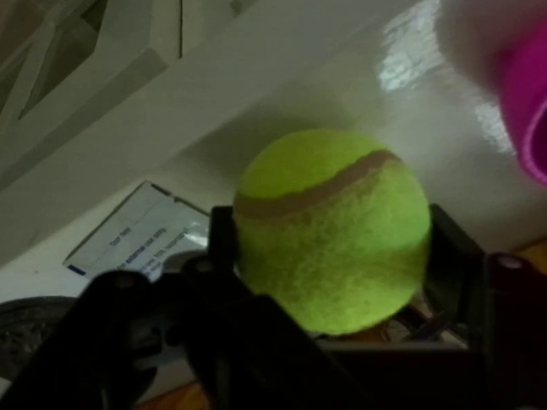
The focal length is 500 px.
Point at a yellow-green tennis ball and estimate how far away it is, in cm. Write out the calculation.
Location: (331, 215)
Opposite edges: (237, 232), (428, 232)
Span in pixels = 428 - 237 = 191 px
Real span: about 5.4 cm
Distance from the camera = focal length * real span / span in pixels = 500 * 5.4 / 191 = 14.1 cm
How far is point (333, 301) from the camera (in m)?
0.135
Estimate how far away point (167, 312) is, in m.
0.114
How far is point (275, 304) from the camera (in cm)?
10.0
